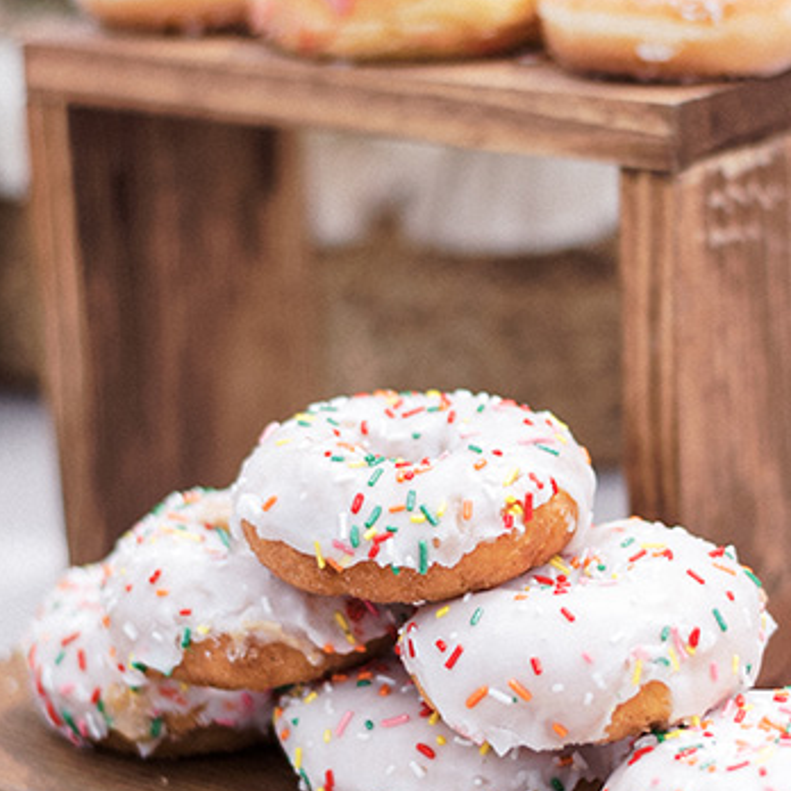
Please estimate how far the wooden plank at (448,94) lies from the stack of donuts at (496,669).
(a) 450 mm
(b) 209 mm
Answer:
(b)
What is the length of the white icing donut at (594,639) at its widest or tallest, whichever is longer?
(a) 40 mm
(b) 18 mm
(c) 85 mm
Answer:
(c)
